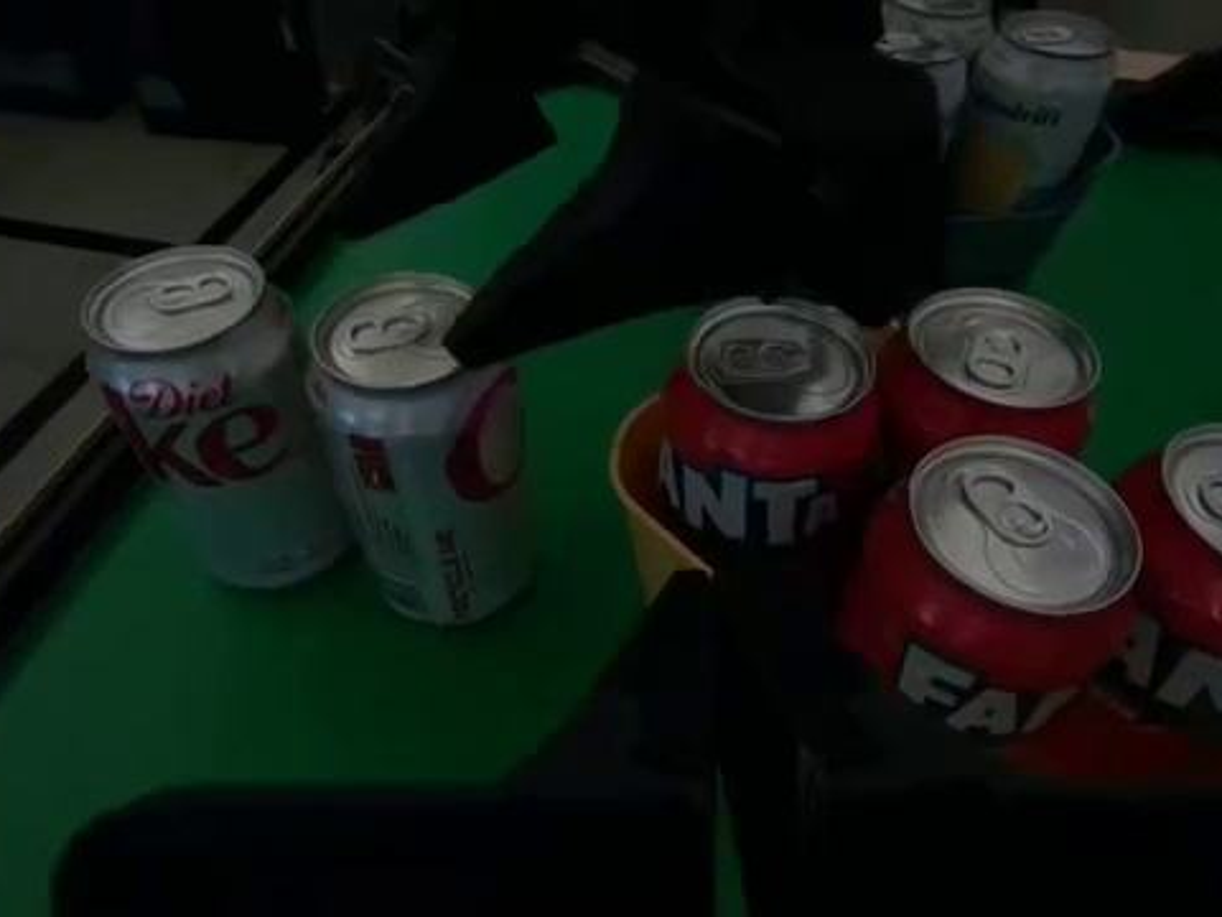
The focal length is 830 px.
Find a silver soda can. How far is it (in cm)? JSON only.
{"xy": [1045, 67], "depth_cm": 39.5}
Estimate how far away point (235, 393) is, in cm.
25.7
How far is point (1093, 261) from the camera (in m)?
0.497
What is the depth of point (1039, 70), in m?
0.396
